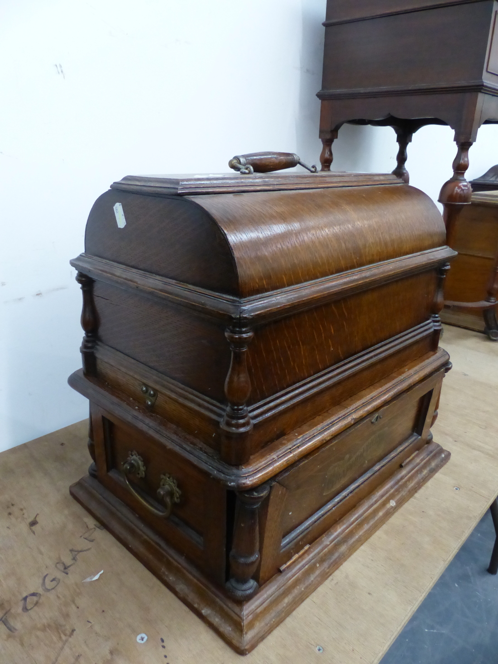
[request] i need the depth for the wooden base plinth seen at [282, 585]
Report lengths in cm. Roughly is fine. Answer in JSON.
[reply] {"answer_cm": 78}
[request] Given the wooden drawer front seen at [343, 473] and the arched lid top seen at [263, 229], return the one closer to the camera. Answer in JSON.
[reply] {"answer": "arched lid top"}
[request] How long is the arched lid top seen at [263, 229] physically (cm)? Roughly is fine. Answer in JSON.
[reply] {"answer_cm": 39}
